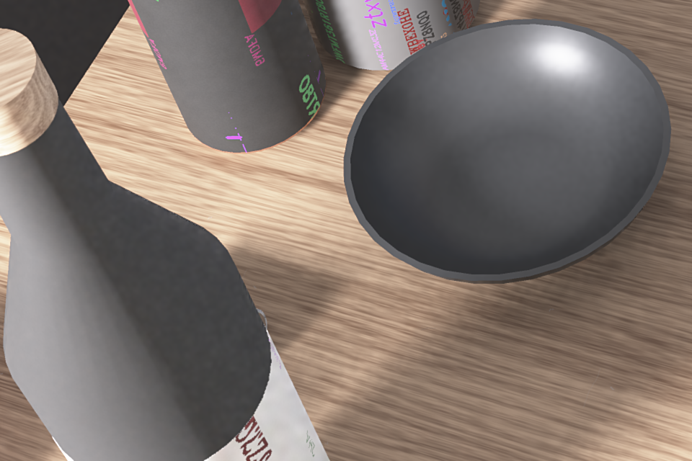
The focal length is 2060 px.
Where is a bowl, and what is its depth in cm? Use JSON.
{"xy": [507, 150], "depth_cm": 86.6}
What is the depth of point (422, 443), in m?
0.796
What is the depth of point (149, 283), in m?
0.593
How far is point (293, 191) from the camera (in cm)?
88.6
